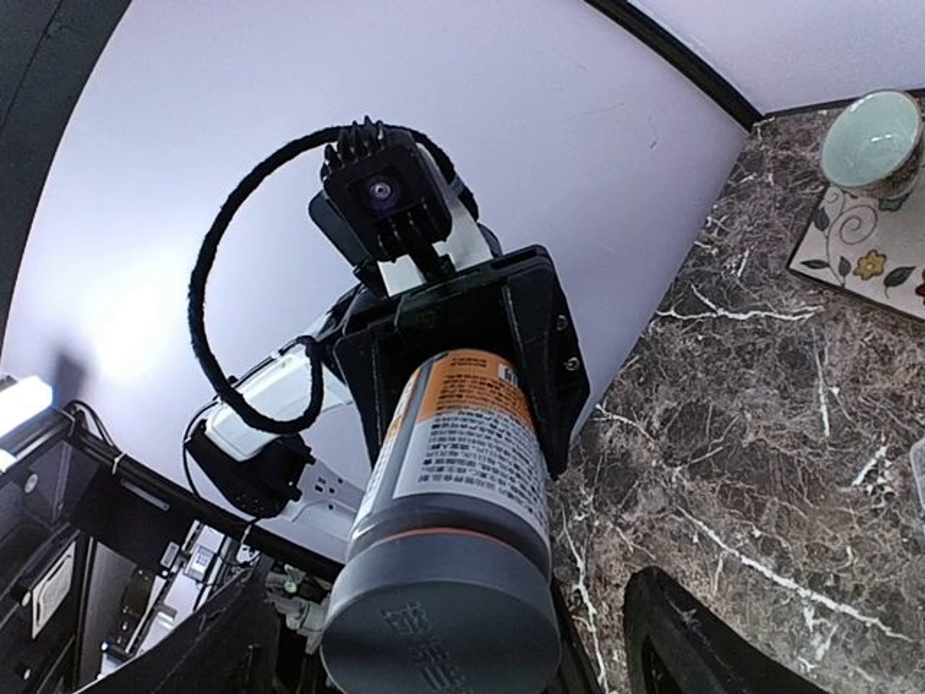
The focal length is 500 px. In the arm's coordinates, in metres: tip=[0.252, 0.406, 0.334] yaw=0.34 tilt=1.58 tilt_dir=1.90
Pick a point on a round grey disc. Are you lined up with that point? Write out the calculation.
Round grey disc: pixel (435, 610)
Where the gripper would land if it went straight down: (450, 599)
Gap right in the picture: about 0.004 m
Gap up in the picture: about -0.007 m
Picture right, in the arm's axes = (cos(yaw), sin(yaw)) = (cos(0.34), sin(0.34)) = (0.943, 0.333)
Picture up, in the arm's axes = (-sin(yaw), cos(yaw)) = (-0.333, 0.943)
Move = gap right * picture right + gap up * picture up = 0.004 * (0.943, 0.333) + (-0.007) * (-0.333, 0.943) = (0.006, -0.005) m
New position = tip + move = (0.252, 0.406) + (0.006, -0.005) = (0.258, 0.401) m
Length of the move = sqrt(0.006^2 + (-0.005)^2) = 0.008 m
Lined up (within 0.02 m)? 0.008 < 0.02, so yes
